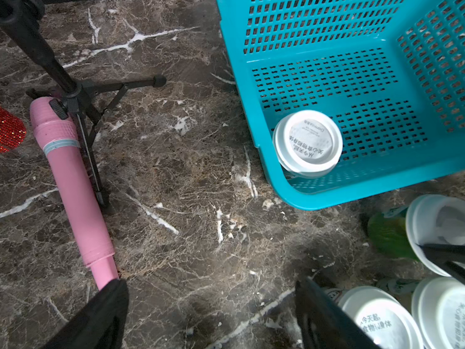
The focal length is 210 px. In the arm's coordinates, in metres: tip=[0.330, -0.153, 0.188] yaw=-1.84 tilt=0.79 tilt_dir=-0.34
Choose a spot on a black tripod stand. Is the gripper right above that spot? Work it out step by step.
Black tripod stand: at (18, 8)
Going straight down, the gripper lands at: (202, 260)
Error right in the image: about -0.136 m
Error up in the image: about 0.166 m
Image right, in the arm's axes = (cos(yaw), sin(yaw)) = (cos(-1.84), sin(-1.84)) = (-0.266, -0.964)
Image up, in the arm's axes = (-sin(yaw), cos(yaw)) = (0.964, -0.266)
Move = error right * image right + error up * image up = -0.136 * (-0.266, -0.964) + 0.166 * (0.964, -0.266) = (0.196, 0.087) m
Target = tip + move = (0.330, -0.153) + (0.196, 0.087) = (0.526, -0.066) m
Length of the move = sqrt(0.196^2 + 0.087^2) = 0.214 m
Lined up (within 0.02 m)? 0.214 >= 0.02, so no
